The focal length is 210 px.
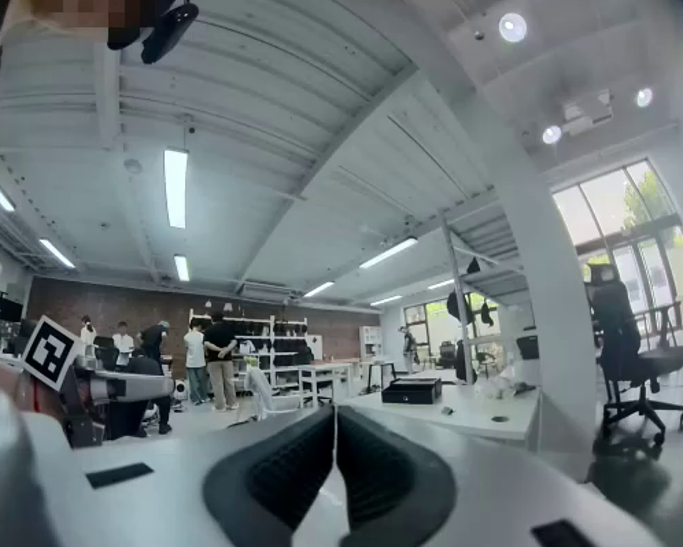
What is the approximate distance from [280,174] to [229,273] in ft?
10.59

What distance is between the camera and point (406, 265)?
485.8 centimetres

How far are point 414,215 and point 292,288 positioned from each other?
372.0 cm

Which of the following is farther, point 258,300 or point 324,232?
point 258,300

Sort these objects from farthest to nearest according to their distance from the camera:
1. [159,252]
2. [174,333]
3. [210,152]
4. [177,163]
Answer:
[174,333] > [159,252] > [210,152] > [177,163]

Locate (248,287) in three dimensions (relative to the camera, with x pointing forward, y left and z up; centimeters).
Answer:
(510.9, 240.8, -31.5)

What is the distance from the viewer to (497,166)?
3.232 feet

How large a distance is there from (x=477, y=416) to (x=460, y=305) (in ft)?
2.74

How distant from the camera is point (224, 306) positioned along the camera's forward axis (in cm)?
482.1

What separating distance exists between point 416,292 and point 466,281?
426.4cm

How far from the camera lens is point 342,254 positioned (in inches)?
165.98

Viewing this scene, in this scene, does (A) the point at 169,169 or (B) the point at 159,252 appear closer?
(A) the point at 169,169

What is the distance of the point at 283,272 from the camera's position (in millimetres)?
4853

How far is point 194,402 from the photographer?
310.7cm

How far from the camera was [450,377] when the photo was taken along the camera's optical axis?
5.955 ft

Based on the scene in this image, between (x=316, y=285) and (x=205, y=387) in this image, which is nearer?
(x=205, y=387)

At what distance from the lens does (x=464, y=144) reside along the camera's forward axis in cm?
189.6

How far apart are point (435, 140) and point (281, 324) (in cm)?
505.3

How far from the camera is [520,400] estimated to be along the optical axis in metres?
0.55

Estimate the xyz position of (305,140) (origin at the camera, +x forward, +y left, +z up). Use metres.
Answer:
(1.907, 0.353, 1.327)

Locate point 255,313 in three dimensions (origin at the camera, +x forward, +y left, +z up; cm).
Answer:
(519.6, 229.6, -102.2)

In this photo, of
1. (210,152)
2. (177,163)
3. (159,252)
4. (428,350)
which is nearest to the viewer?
(177,163)

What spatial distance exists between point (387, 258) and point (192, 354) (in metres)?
4.59
